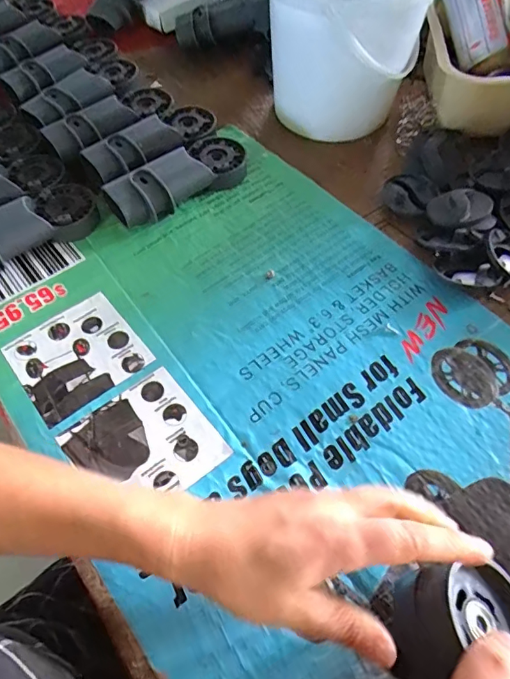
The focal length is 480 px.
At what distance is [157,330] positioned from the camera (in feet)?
1.429

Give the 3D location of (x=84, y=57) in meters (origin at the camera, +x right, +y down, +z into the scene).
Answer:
(-0.228, -0.376, 0.618)

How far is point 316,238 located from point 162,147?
8.16 inches

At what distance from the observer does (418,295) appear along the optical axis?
0.452 m

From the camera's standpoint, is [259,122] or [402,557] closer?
[402,557]

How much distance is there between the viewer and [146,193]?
1.589 ft

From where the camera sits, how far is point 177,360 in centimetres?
41.4

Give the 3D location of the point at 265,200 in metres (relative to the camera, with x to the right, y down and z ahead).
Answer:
(0.011, -0.153, 0.523)

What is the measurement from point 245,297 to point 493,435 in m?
0.233

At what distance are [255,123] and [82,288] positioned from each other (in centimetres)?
32.2

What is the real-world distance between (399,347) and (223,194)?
0.254 m

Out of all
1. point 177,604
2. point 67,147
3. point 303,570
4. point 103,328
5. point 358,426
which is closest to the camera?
point 303,570

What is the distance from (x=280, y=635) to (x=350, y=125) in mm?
511

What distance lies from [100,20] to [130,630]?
0.781 metres

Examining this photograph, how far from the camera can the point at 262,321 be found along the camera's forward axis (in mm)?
432

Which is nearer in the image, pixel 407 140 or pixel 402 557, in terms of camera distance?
pixel 402 557

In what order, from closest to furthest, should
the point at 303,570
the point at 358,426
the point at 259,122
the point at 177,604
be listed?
the point at 303,570, the point at 177,604, the point at 358,426, the point at 259,122

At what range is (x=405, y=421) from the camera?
38.5cm

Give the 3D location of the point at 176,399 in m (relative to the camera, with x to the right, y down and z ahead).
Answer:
(-0.066, 0.049, 0.392)

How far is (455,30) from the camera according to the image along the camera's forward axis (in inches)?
22.27

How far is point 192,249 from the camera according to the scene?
0.481 metres

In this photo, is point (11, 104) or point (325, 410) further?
point (11, 104)

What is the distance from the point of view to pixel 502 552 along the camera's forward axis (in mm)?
337
